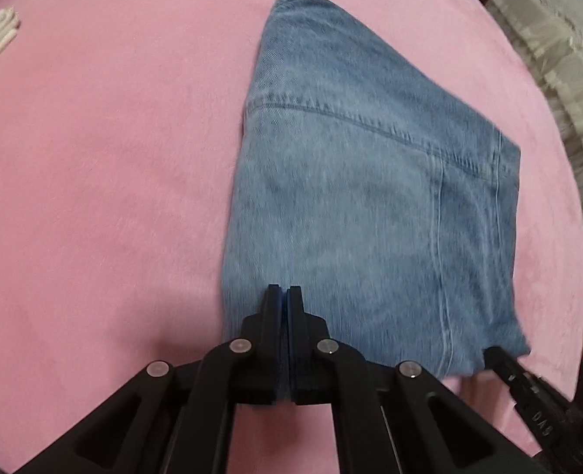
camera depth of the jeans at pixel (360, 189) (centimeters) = 14.6
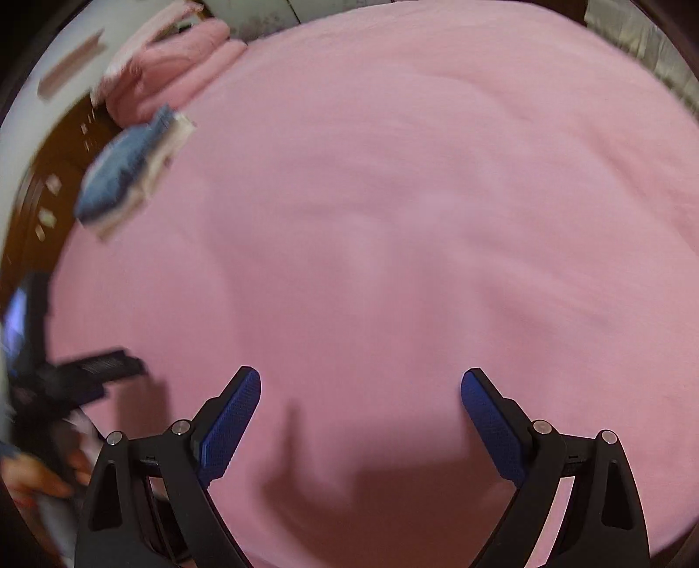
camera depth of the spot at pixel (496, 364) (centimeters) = 13.0
